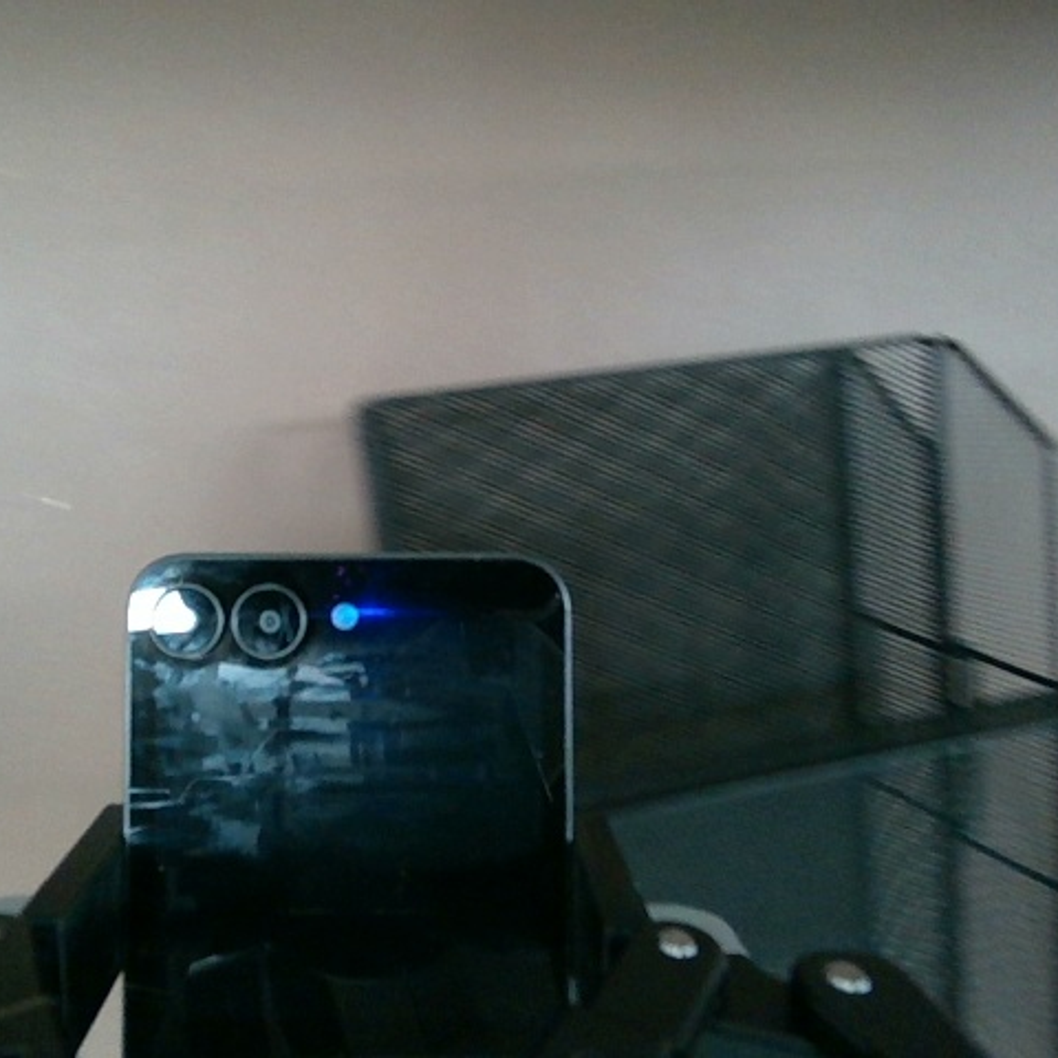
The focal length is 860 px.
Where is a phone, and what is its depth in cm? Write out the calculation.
Location: (351, 803)
Endpoints: (126, 806), (571, 806)
Size in the image = 571 - 126 = 445 px
Actual size ≈ 7.3 cm
Distance = focal length · actual size / size in the image = 860 · 7.3 / 445 = 14.1 cm
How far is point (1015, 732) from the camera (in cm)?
29.0
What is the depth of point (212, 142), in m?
0.37
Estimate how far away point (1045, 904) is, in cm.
34.7
